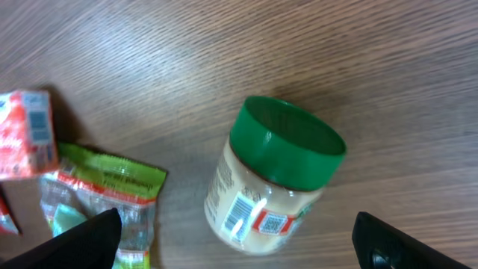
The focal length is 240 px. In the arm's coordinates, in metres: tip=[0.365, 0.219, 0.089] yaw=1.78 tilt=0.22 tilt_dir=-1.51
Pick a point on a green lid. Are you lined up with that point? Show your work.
Green lid: pixel (286, 145)
Going straight down, the gripper lands at: (251, 175)
Offset right in the image ≈ 0.016 m
Offset up in the image ≈ 0.019 m
Image right, in the arm's axes = (cos(yaw), sin(yaw)) = (cos(1.78), sin(1.78)) = (-0.208, 0.978)
Image up, in the arm's axes = (-sin(yaw), cos(yaw)) = (-0.978, -0.208)
Move = offset right * image right + offset up * image up = 0.016 * (-0.208, 0.978) + 0.019 * (-0.978, -0.208) = (-0.022, 0.012) m
Target = tip + move = (0.365, 0.219) + (-0.022, 0.012) = (0.343, 0.231) m
Distance to move = sqrt((-0.022)^2 + 0.012^2) = 0.025 m
Lined up (within 0.02 m)? 0.025 >= 0.02, so no
